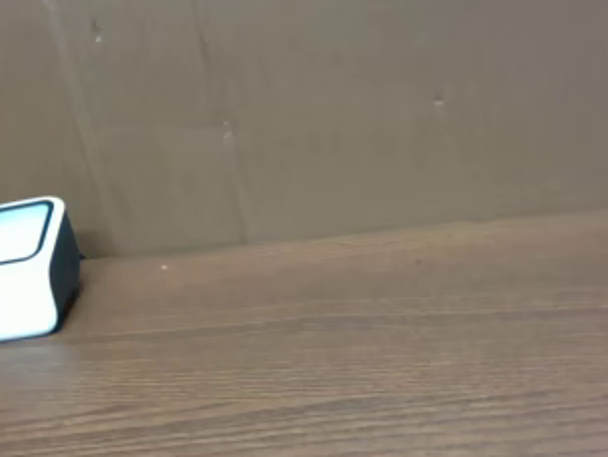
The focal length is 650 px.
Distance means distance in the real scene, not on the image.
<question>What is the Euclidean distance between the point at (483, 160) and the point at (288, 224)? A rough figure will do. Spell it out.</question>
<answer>One hundred ninety-one millimetres.</answer>
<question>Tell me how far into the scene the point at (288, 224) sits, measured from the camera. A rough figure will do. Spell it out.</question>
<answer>Six hundred fifty-four millimetres.</answer>
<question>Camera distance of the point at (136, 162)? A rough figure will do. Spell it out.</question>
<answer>Six hundred forty-four millimetres.</answer>
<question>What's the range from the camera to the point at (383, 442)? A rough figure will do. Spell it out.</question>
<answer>Three hundred sixty-eight millimetres.</answer>
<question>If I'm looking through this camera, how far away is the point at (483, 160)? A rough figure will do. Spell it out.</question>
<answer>Six hundred six millimetres.</answer>
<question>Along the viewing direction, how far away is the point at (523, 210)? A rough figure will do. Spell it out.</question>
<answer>Six hundred twenty millimetres.</answer>
